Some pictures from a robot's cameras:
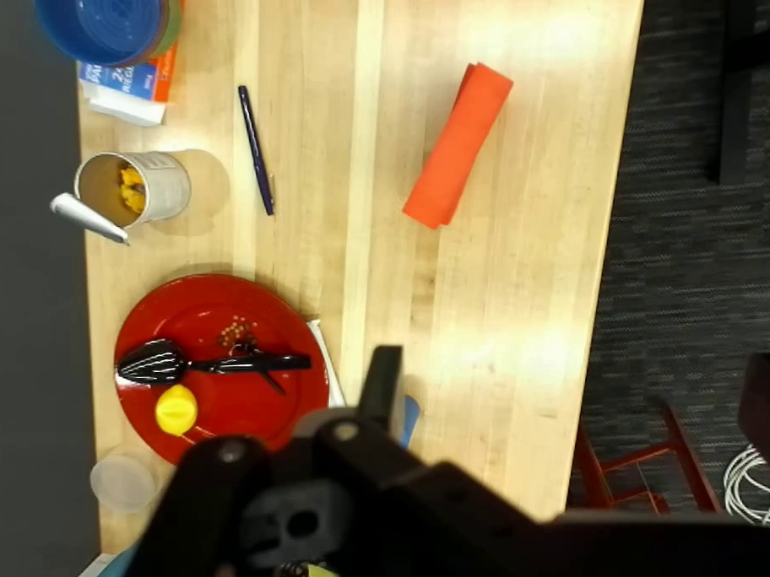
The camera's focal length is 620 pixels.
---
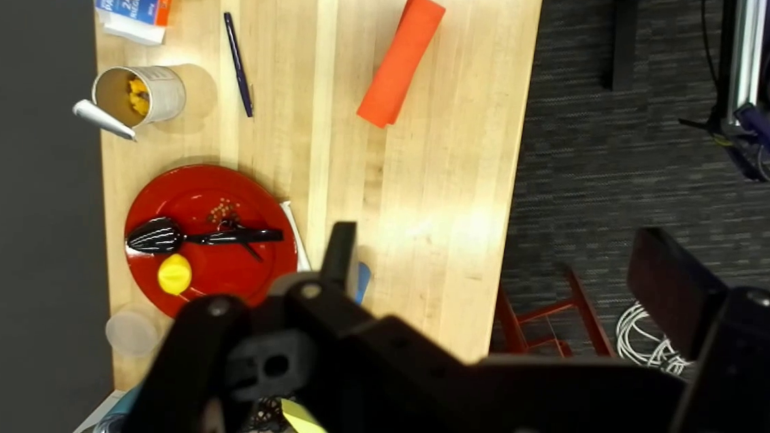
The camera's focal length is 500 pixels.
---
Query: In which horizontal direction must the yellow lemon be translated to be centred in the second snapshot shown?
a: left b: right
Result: b: right
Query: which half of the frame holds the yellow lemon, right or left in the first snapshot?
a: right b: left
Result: b: left
